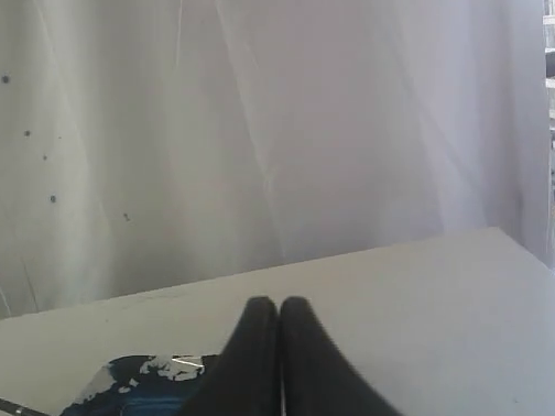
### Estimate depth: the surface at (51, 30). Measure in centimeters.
about 76 cm

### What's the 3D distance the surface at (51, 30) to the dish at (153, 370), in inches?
about 20 in

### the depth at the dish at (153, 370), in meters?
about 0.54 m

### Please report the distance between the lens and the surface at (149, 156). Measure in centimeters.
about 80 cm

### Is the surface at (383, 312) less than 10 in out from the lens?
no

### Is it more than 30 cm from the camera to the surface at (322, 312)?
yes

